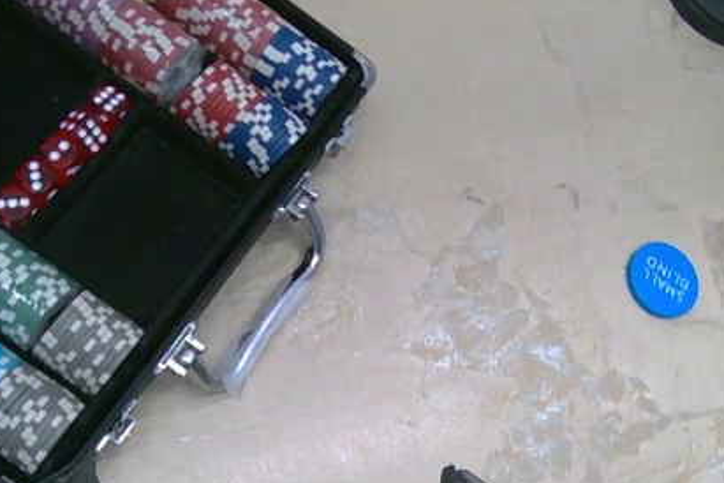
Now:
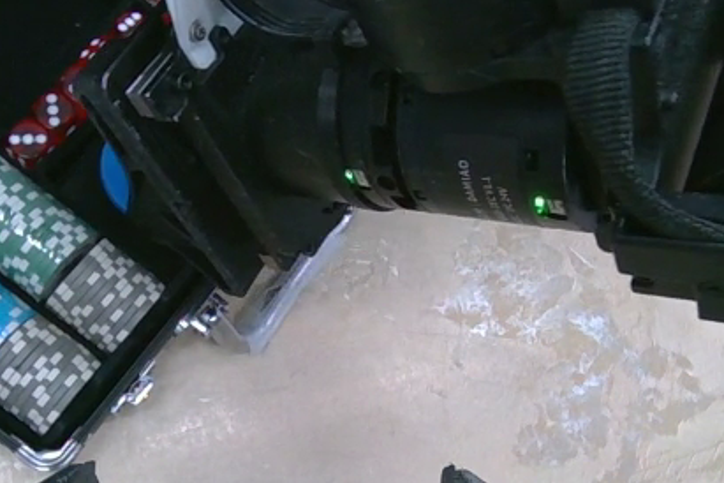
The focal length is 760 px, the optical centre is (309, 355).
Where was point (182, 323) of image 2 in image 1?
[160, 364]
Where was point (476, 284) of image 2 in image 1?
[438, 321]
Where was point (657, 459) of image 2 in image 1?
[622, 478]
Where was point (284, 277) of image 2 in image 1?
[256, 321]
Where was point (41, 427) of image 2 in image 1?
[29, 467]
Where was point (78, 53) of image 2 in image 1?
[57, 125]
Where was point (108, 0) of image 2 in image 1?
[84, 77]
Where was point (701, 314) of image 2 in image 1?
moved
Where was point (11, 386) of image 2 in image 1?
[1, 429]
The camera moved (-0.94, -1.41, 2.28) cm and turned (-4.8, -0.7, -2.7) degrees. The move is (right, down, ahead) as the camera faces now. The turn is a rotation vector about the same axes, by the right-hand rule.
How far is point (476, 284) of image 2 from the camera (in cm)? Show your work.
In image 1: (438, 321)
Lens distortion: small
With the camera's turn undone = (438, 321) rotated by (4.8, 0.7, 2.7) degrees = (451, 263)
Shift in x = 451 - 476 = -25 px
Pixels from centre = 451 - 309 = 142 px
Depth = (focal length · move right - pixels from centre · move ahead) / shift = (760 · (-0.94) - 142 · 2.28) / (-25) = (-714.4 - 323.76) / (-25) = -1038.16 / (-25) = 41.5 cm
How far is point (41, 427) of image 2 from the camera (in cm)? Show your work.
In image 1: (29, 467)
Lens distortion: small
With the camera's turn undone = (29, 467) rotated by (4.8, 0.7, 2.7) degrees = (38, 389)
Shift in y = 389 - 427 = -38 px
Pixels from centre = 389 - 355 = 34 px
Depth = (focal length · move down - pixels from centre · move ahead) / shift = (760 · (-1.41) - 34 · 2.28) / (-38) = (-1071.6 - 77.52) / (-38) = -1149.12 / (-38) = 30.2 cm
